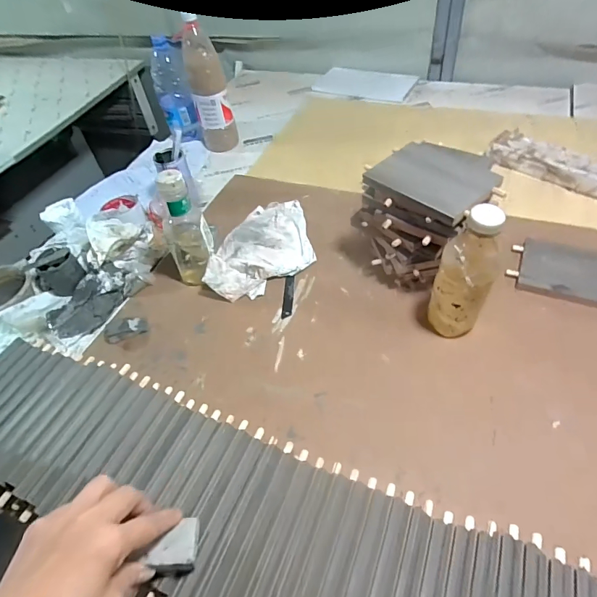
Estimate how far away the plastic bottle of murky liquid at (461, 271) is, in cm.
54.8
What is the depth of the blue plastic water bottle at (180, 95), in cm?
103.8
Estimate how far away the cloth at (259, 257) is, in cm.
75.6
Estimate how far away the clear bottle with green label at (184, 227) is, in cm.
66.4
